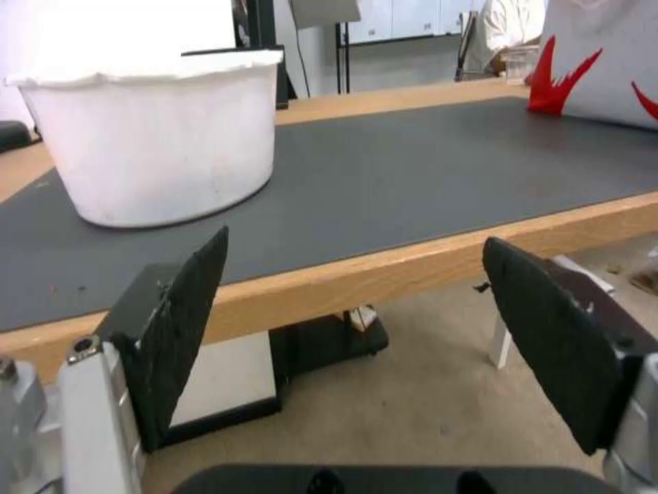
pixel (649, 291) range from camera (mm):
1504
pixel (245, 200) range from camera (mm):
333
pixel (317, 412) range from camera (mm):
1118
pixel (438, 258) range from camera (mm):
258
pixel (654, 355) range from camera (mm):
70
pixel (391, 362) range from camera (mm):
1263
measured depth of pixel (413, 451) (mm):
999
